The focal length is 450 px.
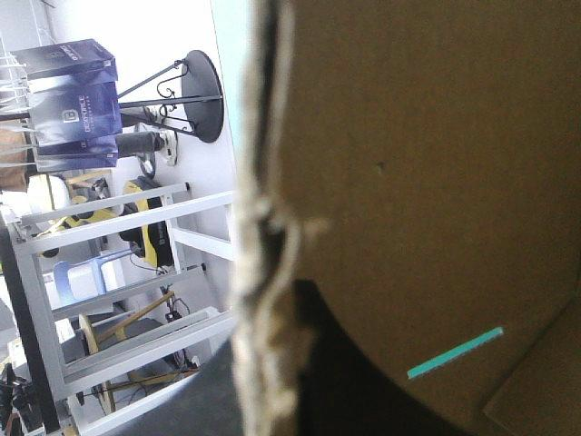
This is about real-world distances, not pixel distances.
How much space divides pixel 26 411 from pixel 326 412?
3.116 metres

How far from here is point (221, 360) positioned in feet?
0.261

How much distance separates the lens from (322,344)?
0.277 feet

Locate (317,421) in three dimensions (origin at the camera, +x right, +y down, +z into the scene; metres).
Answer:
(0.004, 0.031, 0.062)

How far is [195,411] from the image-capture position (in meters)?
0.063

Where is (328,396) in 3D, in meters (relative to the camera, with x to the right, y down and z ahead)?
(0.006, 0.030, 0.068)

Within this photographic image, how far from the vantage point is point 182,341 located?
2718 millimetres

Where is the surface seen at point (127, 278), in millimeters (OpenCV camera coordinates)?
(-1333, 691, 3772)

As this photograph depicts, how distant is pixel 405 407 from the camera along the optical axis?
66mm

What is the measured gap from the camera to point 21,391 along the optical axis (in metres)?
2.574

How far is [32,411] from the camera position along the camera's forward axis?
2.555 meters

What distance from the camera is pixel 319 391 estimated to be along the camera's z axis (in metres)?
0.070

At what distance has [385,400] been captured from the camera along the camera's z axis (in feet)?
0.222
